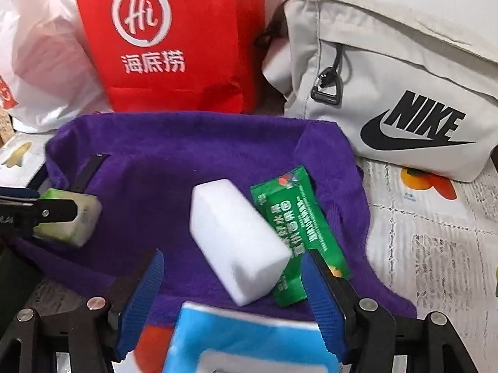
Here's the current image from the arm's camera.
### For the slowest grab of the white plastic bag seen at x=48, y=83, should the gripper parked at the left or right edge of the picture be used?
right

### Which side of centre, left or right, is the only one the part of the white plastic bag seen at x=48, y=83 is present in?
left

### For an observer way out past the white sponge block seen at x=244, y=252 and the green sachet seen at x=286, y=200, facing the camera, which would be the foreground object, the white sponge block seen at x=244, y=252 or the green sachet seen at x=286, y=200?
the green sachet

